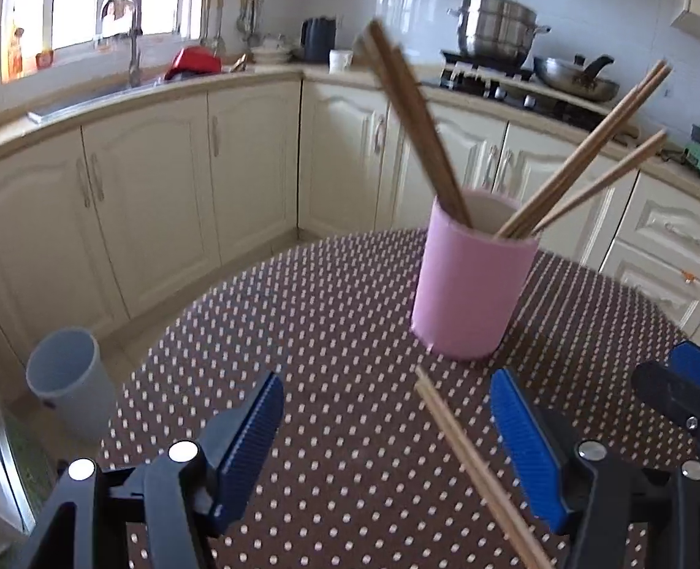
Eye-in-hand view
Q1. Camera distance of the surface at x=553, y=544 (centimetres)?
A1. 16.2 cm

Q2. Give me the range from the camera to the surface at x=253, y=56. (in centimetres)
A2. 161.9 cm

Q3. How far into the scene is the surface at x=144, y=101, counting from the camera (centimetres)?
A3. 87.0 cm

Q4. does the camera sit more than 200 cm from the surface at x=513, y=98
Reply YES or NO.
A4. NO

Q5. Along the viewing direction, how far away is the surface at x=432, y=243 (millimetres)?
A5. 265 mm

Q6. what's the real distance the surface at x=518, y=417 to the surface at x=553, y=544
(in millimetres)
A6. 158 mm

